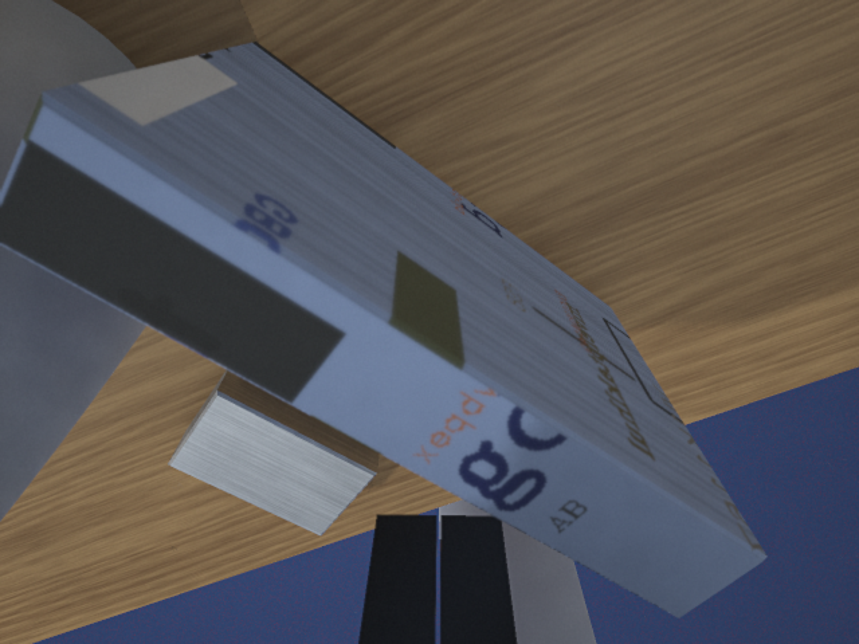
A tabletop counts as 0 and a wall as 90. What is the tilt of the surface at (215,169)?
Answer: About 90°.
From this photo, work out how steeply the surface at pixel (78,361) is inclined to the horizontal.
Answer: About 89°.
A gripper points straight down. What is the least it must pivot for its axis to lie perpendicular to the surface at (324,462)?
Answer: About 0°.
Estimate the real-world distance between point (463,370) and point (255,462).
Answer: About 0.114 meters.
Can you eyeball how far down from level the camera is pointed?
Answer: About 61°.
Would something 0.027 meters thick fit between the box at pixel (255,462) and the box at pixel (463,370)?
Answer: Yes.
